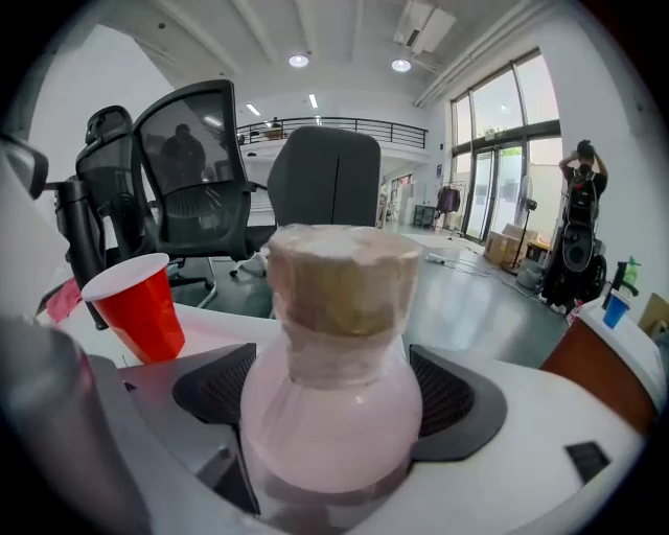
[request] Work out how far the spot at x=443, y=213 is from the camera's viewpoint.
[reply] It's roughly 364.9 cm from the lens.
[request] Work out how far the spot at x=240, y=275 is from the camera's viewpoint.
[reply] It's roughly 121.7 cm from the lens.
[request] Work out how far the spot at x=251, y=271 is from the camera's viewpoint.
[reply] It's roughly 129.3 cm from the lens.
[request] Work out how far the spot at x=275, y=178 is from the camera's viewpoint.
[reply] It's roughly 47.2 cm from the lens.
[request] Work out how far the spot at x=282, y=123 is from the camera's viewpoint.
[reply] It's roughly 378.6 cm from the lens.
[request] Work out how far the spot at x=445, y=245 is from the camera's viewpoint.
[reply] It's roughly 254.5 cm from the lens.
